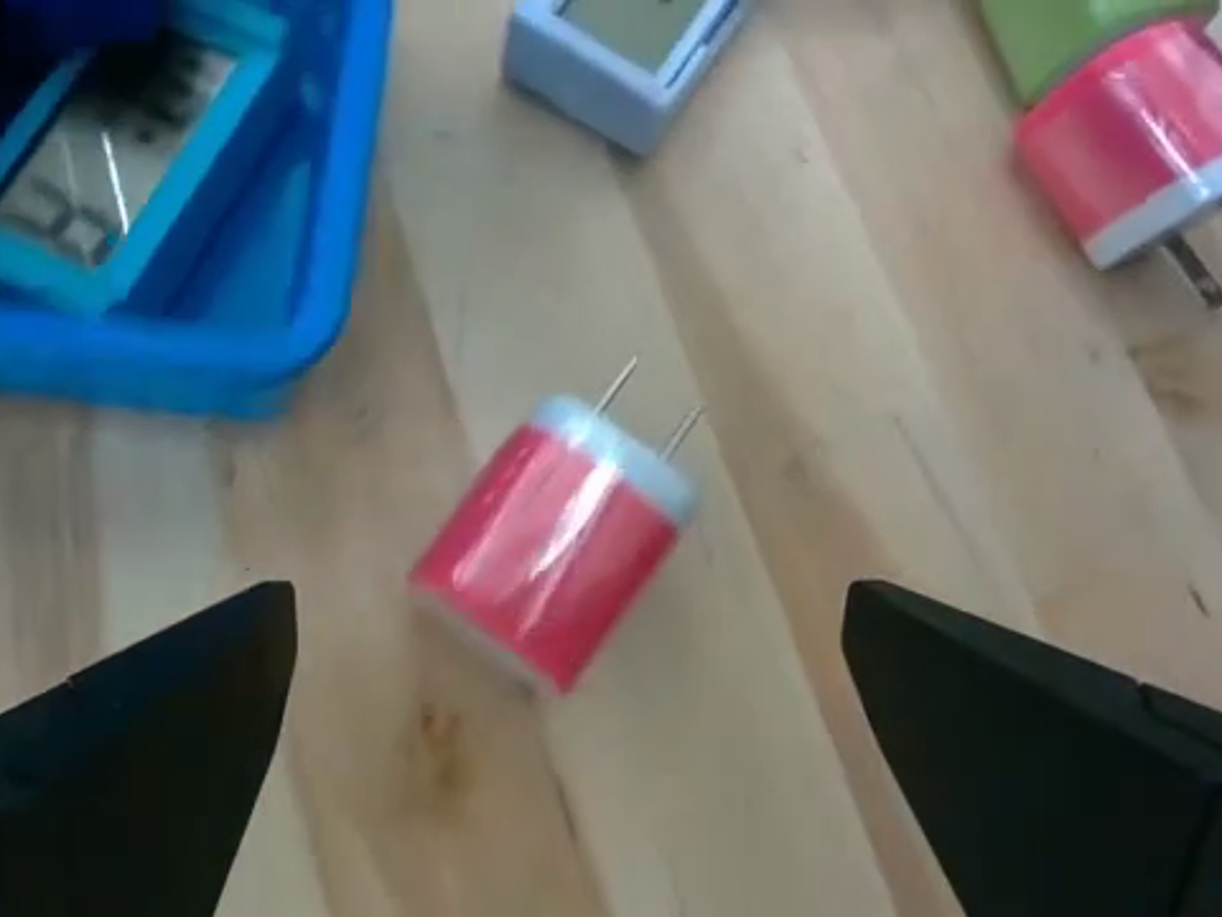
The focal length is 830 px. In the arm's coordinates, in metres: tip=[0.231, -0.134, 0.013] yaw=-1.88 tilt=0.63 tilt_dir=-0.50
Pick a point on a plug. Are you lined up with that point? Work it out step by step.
Plug: at (556, 548)
Going straight down, the gripper lands at: (577, 609)
Offset right in the picture: about -0.003 m
Offset up in the picture: about 0.009 m
Picture right, in the arm's axes = (cos(yaw), sin(yaw)) = (cos(-1.88), sin(-1.88)) = (-0.304, -0.953)
Picture up, in the arm's axes = (-sin(yaw), cos(yaw)) = (0.953, -0.304)
Move = offset right * picture right + offset up * picture up = -0.003 * (-0.304, -0.953) + 0.009 * (0.953, -0.304) = (0.009, 0.000) m
Target = tip + move = (0.231, -0.134) + (0.009, 0.000) = (0.240, -0.134) m
Distance to move = sqrt(0.009^2 + 0.000^2) = 0.009 m
Lined up (within 0.02 m)? 0.009 < 0.02, so yes
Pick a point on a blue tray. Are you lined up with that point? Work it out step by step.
Blue tray: at (62, 357)
Going straight down, the gripper lands at: (577, 609)
Offset right in the picture: about -0.059 m
Offset up in the picture: about 0.023 m
Picture right, in the arm's axes = (cos(yaw), sin(yaw)) = (cos(-1.88), sin(-1.88)) = (-0.304, -0.953)
Picture up, in the arm's axes = (-sin(yaw), cos(yaw)) = (0.953, -0.304)
Move = offset right * picture right + offset up * picture up = -0.059 * (-0.304, -0.953) + 0.023 * (0.953, -0.304) = (0.040, 0.049) m
Target = tip + move = (0.231, -0.134) + (0.040, 0.049) = (0.271, -0.085) m
Distance to move = sqrt(0.040^2 + 0.049^2) = 0.063 m
Lined up (within 0.02 m)? 0.063 >= 0.02, so no
